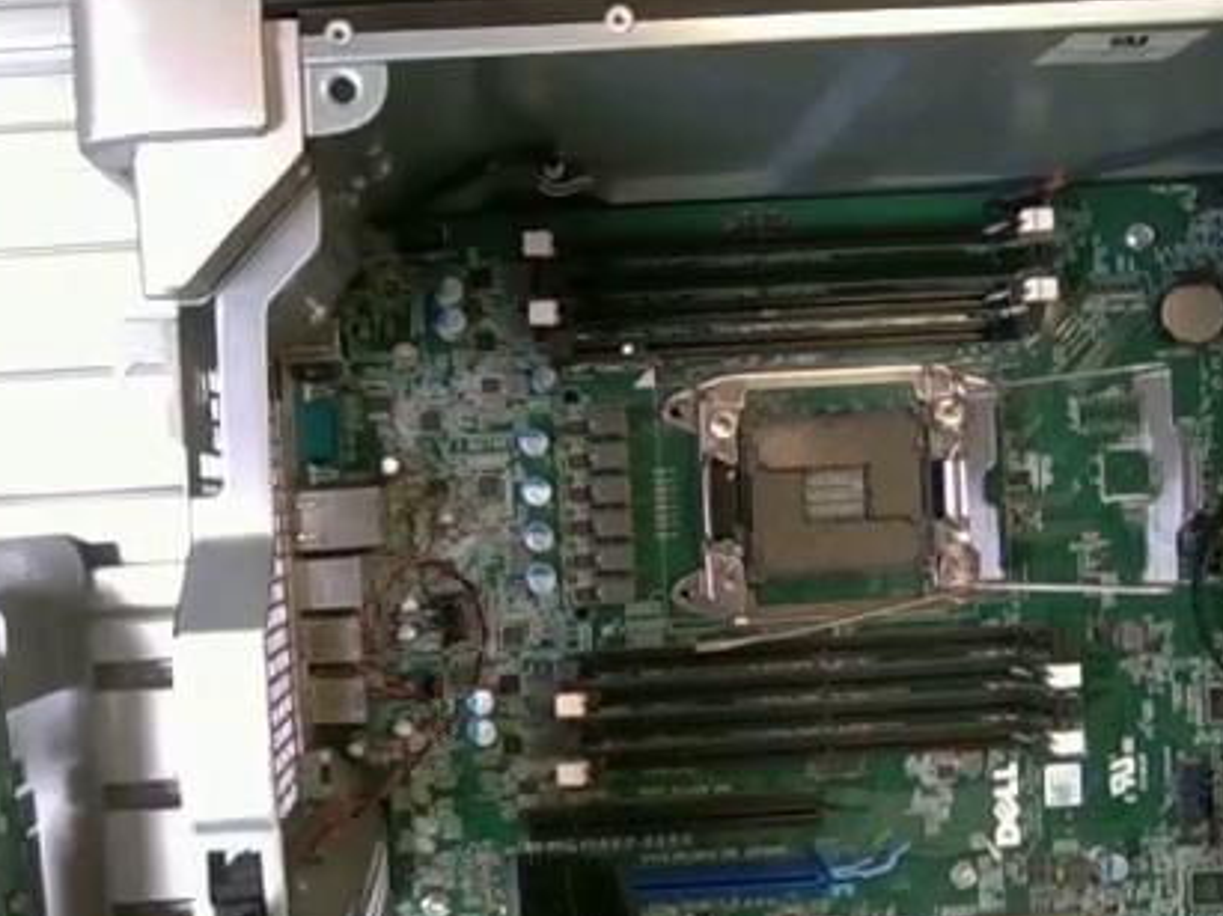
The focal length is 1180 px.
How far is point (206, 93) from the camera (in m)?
0.206
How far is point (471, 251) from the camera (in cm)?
35.5
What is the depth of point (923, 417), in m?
0.353
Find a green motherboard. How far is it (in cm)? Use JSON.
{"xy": [682, 634], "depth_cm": 35.8}
